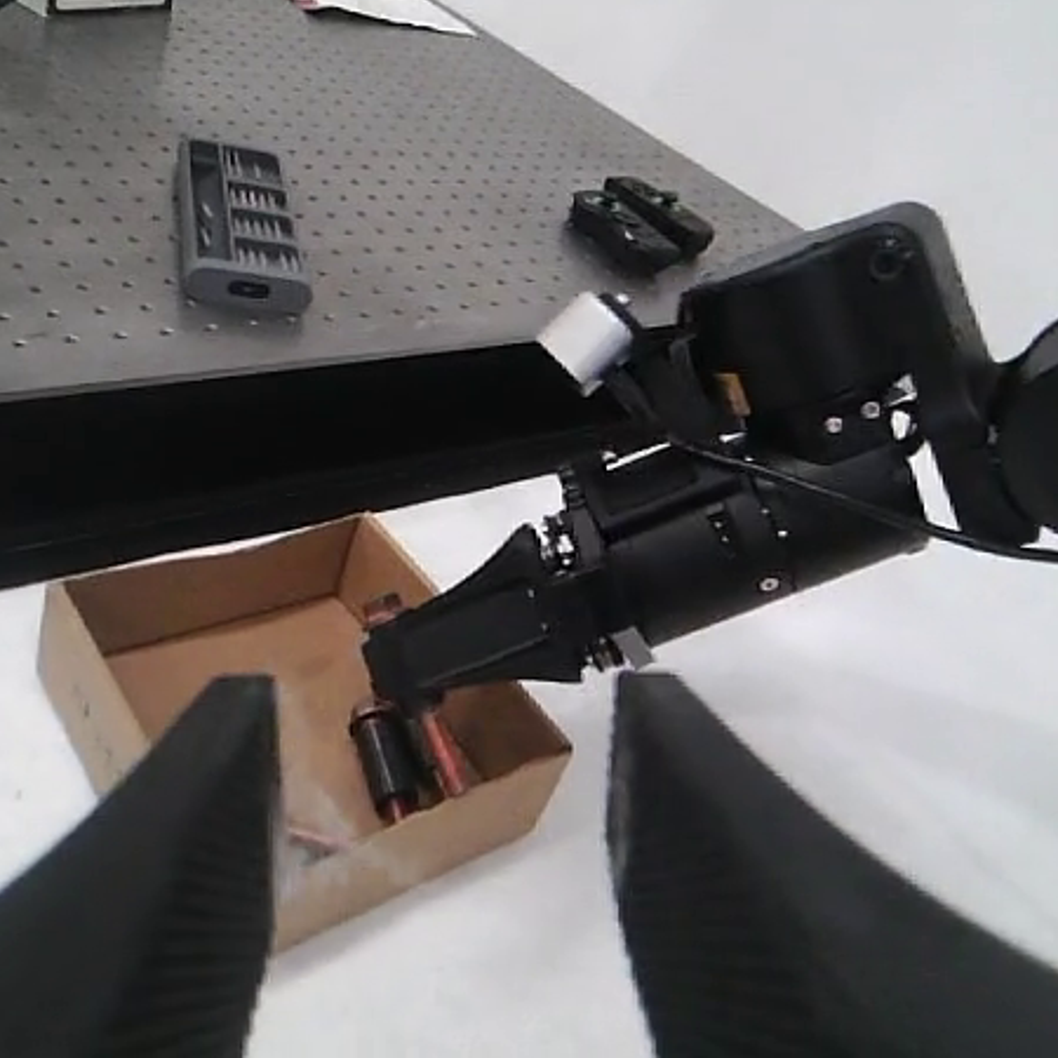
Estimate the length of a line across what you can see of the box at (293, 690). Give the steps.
Actual size ≈ 15.6 cm
Edge pixels: (229, 554), (393, 898)
Size in pixels = sqrt((393 - 229)^2 + (898 - 554)^2) = 381 px
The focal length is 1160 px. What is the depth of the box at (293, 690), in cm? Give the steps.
Depth = focal length * actual size / size in pixels = 1160 * 15.6 / 381 = 47.5 cm
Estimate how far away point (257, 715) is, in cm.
10.4
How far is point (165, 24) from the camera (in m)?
0.996
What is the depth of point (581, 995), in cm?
41.2
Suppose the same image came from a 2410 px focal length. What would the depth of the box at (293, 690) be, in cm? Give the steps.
Depth = focal length * actual size / size in pixels = 2410 * 15.6 / 381 = 98.7 cm
